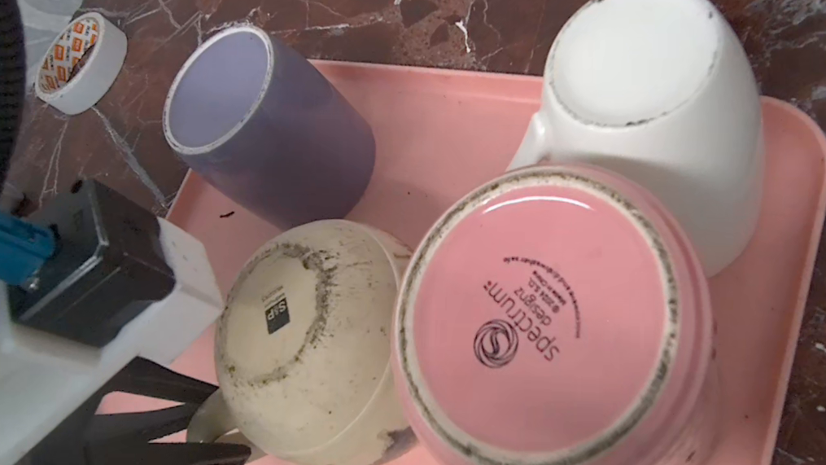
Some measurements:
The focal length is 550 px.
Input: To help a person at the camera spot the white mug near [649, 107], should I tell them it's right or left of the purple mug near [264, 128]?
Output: Right
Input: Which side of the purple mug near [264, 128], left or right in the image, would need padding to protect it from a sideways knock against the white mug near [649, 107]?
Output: Right
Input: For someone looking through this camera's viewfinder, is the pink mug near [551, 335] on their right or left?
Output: Right
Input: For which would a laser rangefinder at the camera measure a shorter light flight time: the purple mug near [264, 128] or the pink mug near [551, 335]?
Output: The pink mug
